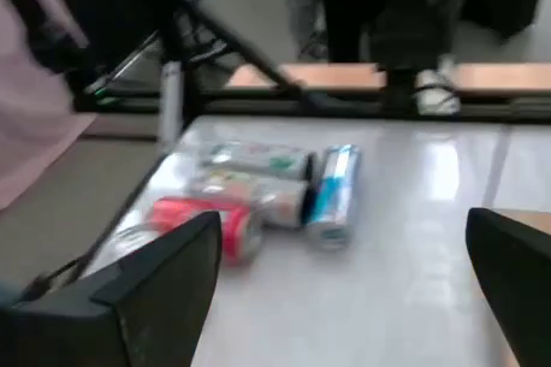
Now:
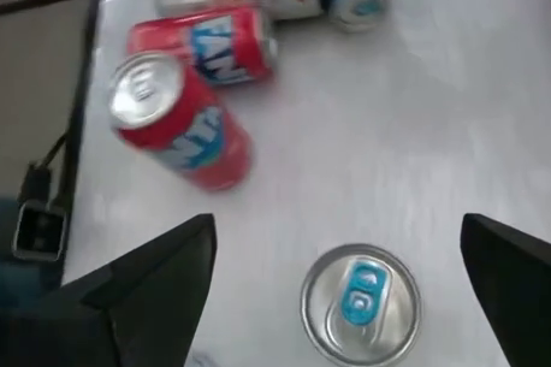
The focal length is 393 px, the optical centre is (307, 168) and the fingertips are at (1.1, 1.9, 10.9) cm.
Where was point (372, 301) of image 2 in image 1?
out of view
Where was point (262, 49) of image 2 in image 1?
[243, 241]
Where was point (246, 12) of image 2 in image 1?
[241, 211]
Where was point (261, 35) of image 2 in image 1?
[246, 231]
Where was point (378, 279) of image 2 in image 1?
out of view
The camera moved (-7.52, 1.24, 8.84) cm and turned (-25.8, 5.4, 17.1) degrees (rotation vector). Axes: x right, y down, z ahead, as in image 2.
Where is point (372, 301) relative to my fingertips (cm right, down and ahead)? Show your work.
Same point in image 1: out of view, so can't triangulate
Estimated depth ≈ 16.3 cm
Right of the camera = (x - centre x) * depth / focal length = (372 - 307) * 16.3 / 393 = 2.7 cm
Down from the camera = (y - centre y) * depth / focal length = (301 - 168) * 16.3 / 393 = 5.5 cm
From the fingertips = (right, down, depth) - fingertips = (2.7, 5.5, 16.3) - (1.1, 1.9, 10.9) = (1.6, 3.6, 5.4) cm
Would closing now pinch that exact spot? no
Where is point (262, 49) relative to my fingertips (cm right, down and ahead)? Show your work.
Same point in image 1: (243, 241)
Lens distortion: small
Without the rotation = (243, 241) rotated by (25.8, -5.4, -17.1) degrees = (202, 85)
Parallax in x = 202 - 262 = -60 px
Pixels from centre = 202 - 307 = -105 px
Depth = (focal length * move right - pixels from centre * move ahead) / parallax = (393 * (-7.52) - (-105) * 8.84) / (-60) = (-2955.36 - (-928.2)) / (-60) = -2027.16 / (-60) = 33.8 cm
Right of the camera = (x - centre x) * depth / focal length = (262 - 307) * 33.8 / 393 = -3.9 cm
Down from the camera = (y - centre y) * depth / focal length = (49 - 168) * 33.8 / 393 = -10.2 cm
From the fingertips = (right, down, depth) - fingertips = (-3.9, -10.2, 33.8) - (1.1, 1.9, 10.9) = (-5.0, -12.1, 22.9) cm
Would closing now pinch that exact spot? no
